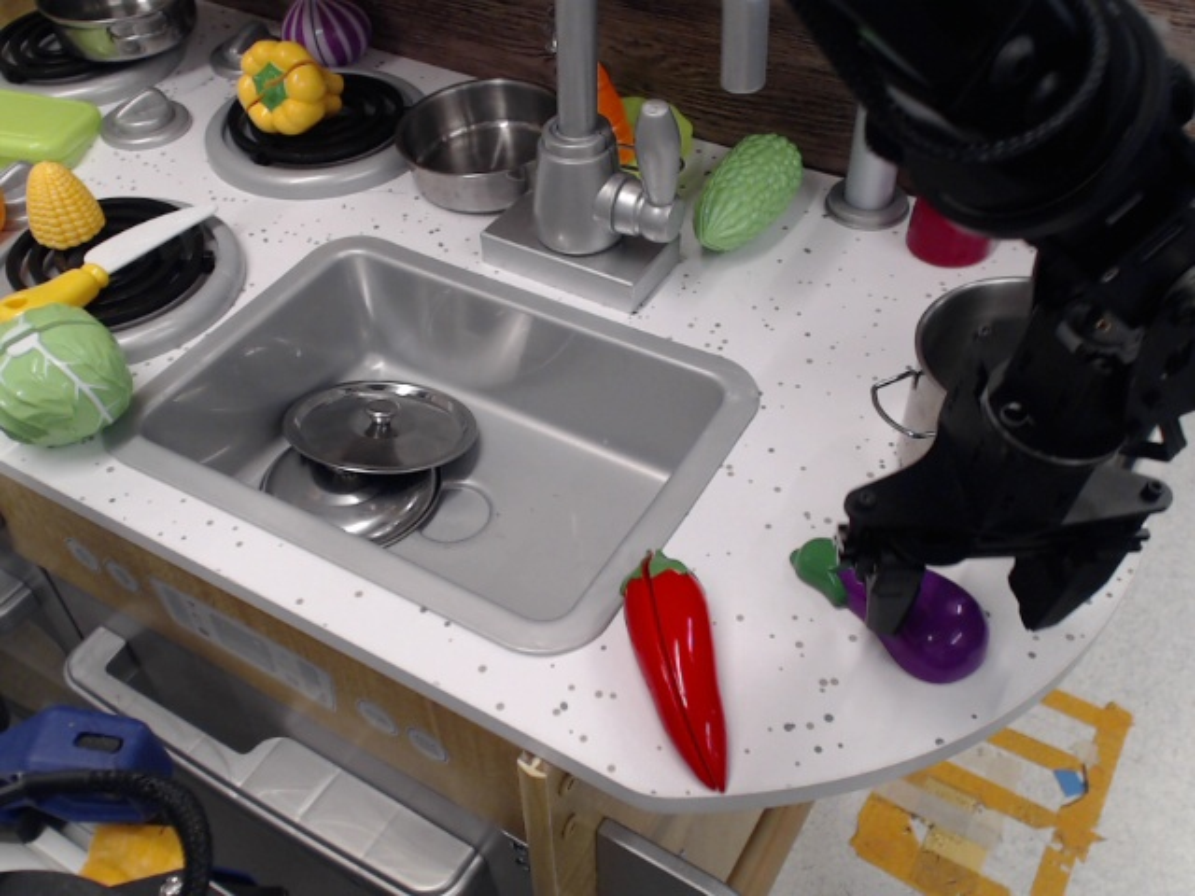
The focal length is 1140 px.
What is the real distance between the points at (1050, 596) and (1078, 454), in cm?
9.5
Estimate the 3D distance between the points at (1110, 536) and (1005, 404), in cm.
7.8
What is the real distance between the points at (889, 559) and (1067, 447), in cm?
6.9
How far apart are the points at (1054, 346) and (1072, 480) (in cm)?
5.2
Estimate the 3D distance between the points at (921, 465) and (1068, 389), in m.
0.070
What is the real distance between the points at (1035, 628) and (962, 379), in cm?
10.4
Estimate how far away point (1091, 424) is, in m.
0.303
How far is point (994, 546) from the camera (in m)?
0.366
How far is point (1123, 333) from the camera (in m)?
0.288
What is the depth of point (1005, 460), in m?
0.323
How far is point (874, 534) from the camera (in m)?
0.364
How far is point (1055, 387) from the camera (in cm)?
30.1
